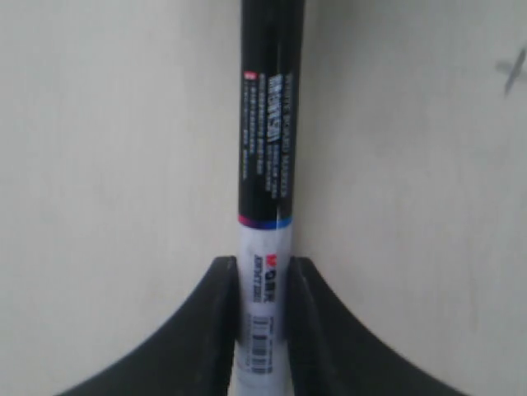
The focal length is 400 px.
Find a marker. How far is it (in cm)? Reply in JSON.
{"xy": [272, 22], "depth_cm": 8.4}
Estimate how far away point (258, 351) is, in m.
0.105
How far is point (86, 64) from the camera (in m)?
0.145
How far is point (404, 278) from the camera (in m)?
0.113
